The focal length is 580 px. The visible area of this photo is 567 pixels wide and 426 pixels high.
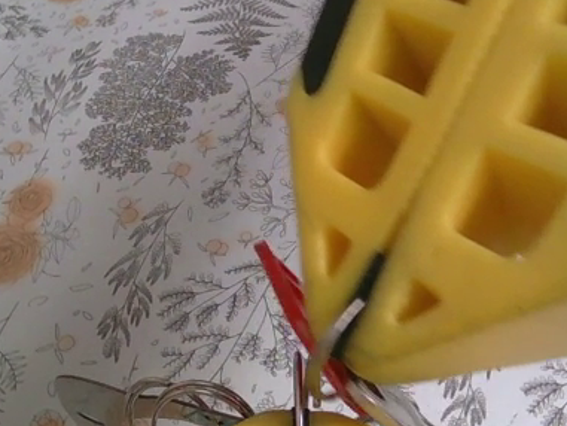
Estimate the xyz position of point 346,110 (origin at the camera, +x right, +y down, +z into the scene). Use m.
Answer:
(0.008, -0.013, 0.077)

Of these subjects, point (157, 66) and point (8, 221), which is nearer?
point (8, 221)

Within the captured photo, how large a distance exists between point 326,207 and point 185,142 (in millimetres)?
340

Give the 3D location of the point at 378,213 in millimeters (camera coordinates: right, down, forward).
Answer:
(12, 0, 71)

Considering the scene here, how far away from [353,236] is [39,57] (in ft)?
1.50

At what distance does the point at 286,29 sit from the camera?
0.48 meters

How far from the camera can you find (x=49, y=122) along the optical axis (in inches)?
16.51

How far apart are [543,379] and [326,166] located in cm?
27.2

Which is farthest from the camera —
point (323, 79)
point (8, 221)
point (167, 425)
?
point (8, 221)

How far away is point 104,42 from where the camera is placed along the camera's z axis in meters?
0.47

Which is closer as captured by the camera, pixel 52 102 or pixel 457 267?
pixel 457 267

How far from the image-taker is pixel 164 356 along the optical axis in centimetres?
30.9

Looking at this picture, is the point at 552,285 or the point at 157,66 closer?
the point at 552,285

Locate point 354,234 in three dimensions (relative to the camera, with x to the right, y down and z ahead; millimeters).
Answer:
(9, 3, 74)

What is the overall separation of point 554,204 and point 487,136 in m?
0.01

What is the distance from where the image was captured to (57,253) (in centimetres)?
35.0

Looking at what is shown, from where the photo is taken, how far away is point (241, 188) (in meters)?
0.38

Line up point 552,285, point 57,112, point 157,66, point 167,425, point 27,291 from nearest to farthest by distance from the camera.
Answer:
point 552,285
point 167,425
point 27,291
point 57,112
point 157,66

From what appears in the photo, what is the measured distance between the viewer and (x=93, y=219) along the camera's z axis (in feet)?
1.20

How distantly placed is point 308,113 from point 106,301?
27.9cm

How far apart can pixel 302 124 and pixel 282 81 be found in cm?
37.1

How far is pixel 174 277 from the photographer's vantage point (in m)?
0.34

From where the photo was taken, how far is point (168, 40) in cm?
47.4
